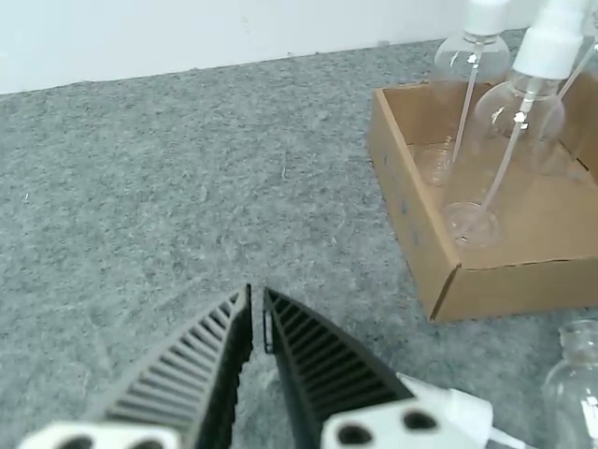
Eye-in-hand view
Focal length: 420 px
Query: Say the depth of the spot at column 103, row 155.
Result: 33.3 centimetres.
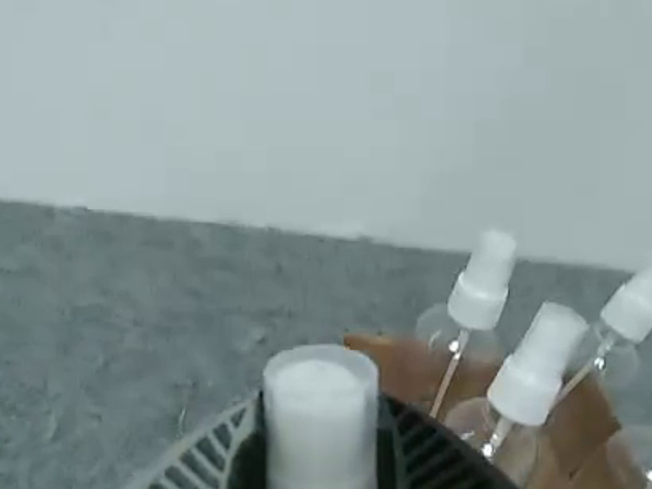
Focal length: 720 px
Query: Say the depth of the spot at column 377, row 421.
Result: 12.5 centimetres.
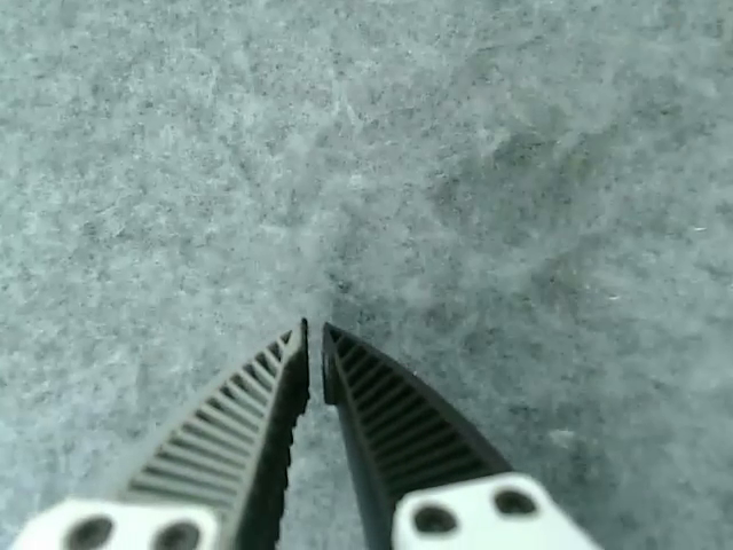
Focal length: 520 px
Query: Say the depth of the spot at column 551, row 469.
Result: 14.0 centimetres.
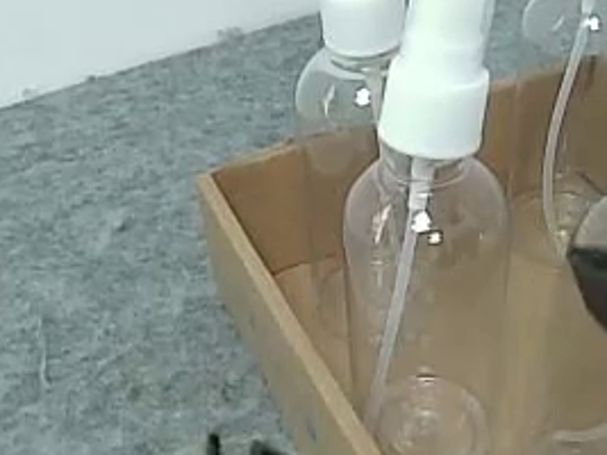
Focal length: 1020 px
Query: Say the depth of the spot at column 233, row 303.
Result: 33.8 centimetres.
